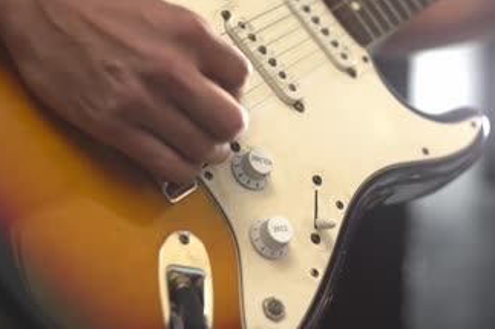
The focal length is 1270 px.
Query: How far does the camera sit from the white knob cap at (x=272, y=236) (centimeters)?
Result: 74.5 cm.
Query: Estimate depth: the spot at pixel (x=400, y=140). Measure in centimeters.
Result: 86.7 cm.
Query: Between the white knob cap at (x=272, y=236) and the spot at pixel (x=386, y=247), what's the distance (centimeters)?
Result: 28.6 cm.
